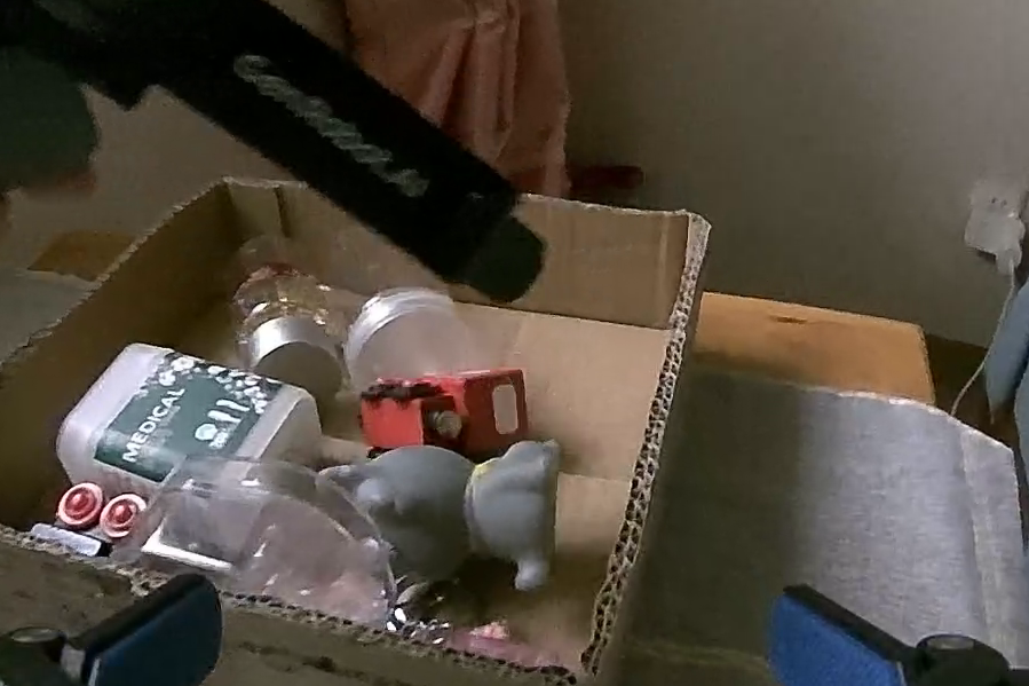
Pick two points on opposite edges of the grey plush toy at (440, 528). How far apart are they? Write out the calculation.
True size ≈ 4.2 cm
Opposite edges: (440, 448), (440, 581)
Size in the image = 581 − 448 = 133 px
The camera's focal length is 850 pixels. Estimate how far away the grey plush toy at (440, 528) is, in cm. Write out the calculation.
Depth = focal length × true size / size in the image = 850 × 4.2 / 133 = 26.8 cm
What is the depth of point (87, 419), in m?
0.289
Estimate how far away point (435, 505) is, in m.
0.256
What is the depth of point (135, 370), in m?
0.307
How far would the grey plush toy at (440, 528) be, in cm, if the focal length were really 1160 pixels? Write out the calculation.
Depth = focal length × true size / size in the image = 1160 × 4.2 / 133 = 36.6 cm
